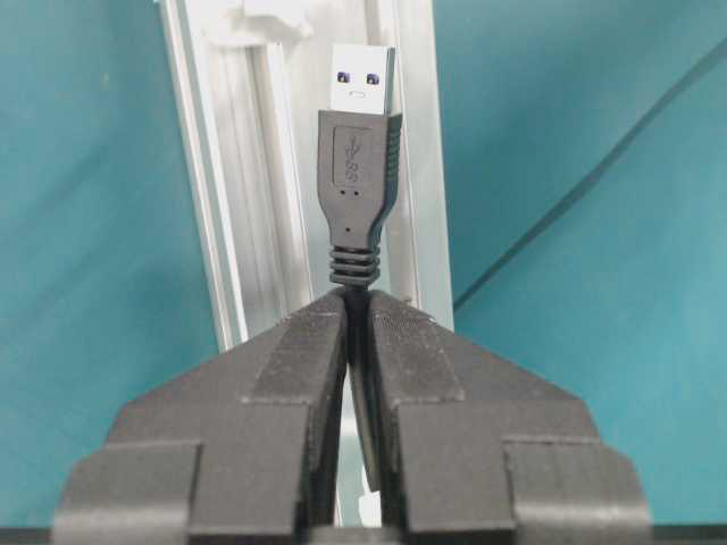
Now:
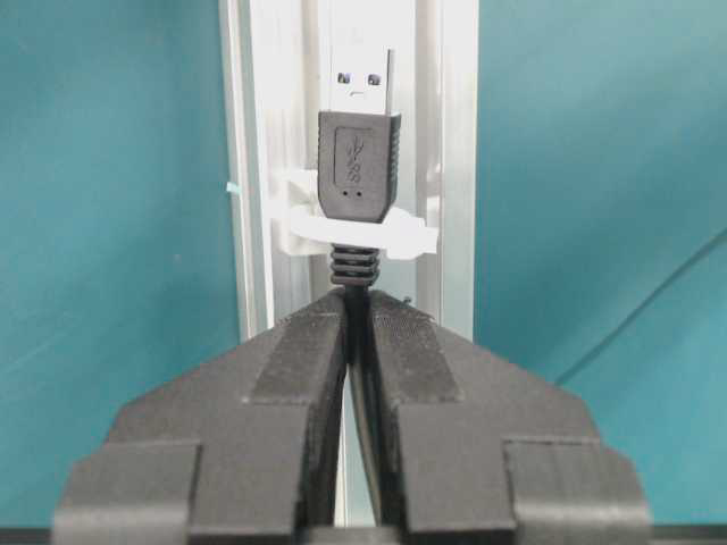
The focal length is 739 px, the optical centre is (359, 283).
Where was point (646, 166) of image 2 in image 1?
out of view
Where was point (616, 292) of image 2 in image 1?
[601, 118]
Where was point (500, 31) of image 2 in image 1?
out of view
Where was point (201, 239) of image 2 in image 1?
[130, 56]
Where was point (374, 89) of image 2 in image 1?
moved
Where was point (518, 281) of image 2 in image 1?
[492, 105]
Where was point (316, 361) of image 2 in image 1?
on the gripper
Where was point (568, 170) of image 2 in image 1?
out of view
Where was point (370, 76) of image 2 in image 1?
moved
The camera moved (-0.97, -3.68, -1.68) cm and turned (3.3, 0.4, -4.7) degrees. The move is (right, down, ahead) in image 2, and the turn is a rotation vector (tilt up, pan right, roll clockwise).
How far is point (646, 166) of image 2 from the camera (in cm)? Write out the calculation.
Match in image 1: out of view, so can't triangulate
Estimated depth ≈ 25.4 cm
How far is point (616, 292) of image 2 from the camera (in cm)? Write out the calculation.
Match in image 1: (601, 118)
Lens distortion: small
Without the rotation = (601, 118) rotated by (-3.3, -0.4, 4.7) degrees = (604, 182)
Parallax in y = 182 − 292 = -110 px
Pixels from centre = 182 − 283 = -101 px
Depth = (focal length × move down − pixels from centre × move ahead) ÷ parallax = (739 × (-3.68) − (-101) × (-1.68)) ÷ (-110) = (-2719.52 − 169.68) ÷ (-110) = -2889.2 ÷ (-110) = 26.3 cm
